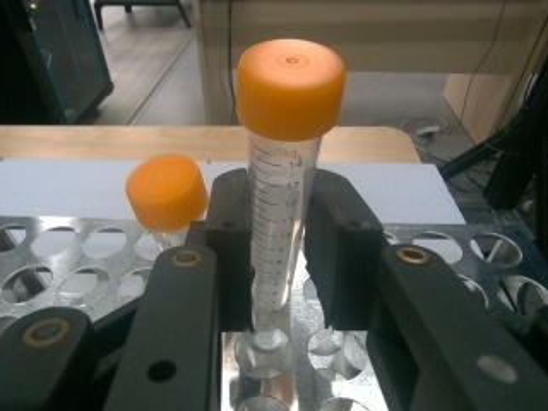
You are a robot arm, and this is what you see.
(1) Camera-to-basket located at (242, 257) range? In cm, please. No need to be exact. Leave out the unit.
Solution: not in this picture
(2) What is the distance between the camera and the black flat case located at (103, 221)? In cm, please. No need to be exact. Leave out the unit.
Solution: can't see any black flat case
